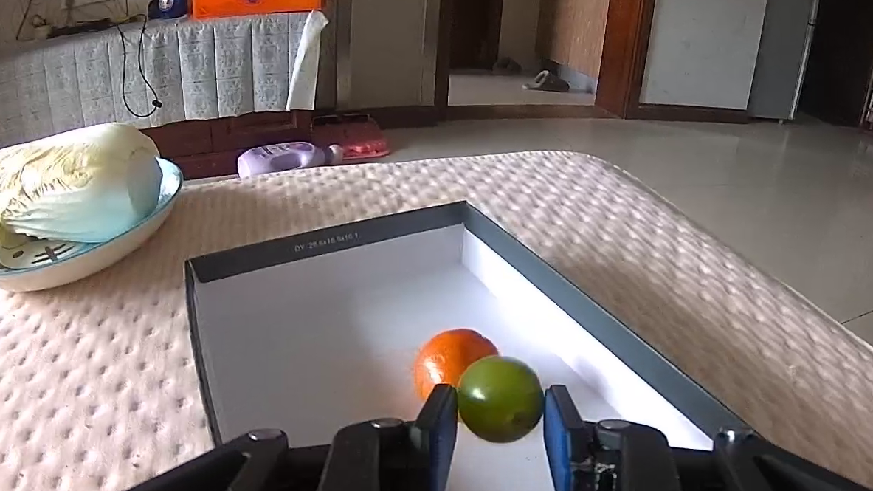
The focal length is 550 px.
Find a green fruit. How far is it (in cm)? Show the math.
Pixel: (500, 394)
Opposite edges: (500, 356), (500, 442)
Size in the image = 442 − 356 = 86 px
True size ≈ 2.4 cm
Distance = focal length × true size / size in the image = 550 × 2.4 / 86 = 15.3 cm
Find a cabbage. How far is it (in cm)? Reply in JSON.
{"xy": [86, 184], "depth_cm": 29.0}
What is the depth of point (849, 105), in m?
3.375
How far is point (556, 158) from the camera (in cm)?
55.4
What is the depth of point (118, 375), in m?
0.234
